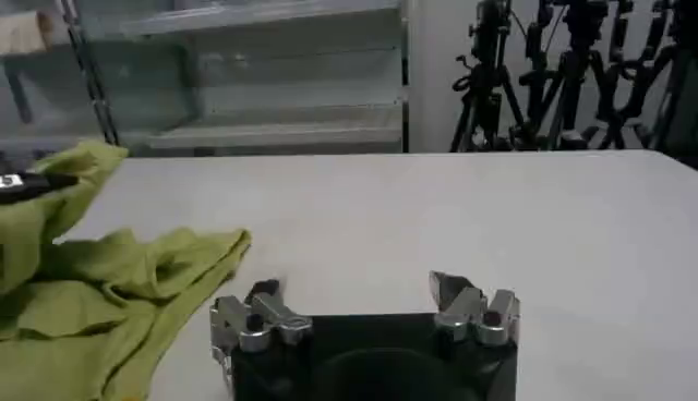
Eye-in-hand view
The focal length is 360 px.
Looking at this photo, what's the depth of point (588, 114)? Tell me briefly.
1.20 m or so.

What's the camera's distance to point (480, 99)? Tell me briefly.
Looks like 1.07 m.

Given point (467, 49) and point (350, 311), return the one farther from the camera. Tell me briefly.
Point (467, 49), it's more distant.

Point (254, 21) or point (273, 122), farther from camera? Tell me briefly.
Point (273, 122) is more distant.

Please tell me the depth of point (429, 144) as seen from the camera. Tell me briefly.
Approximately 1.49 m.

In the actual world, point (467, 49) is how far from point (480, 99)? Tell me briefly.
Approximately 0.39 m.

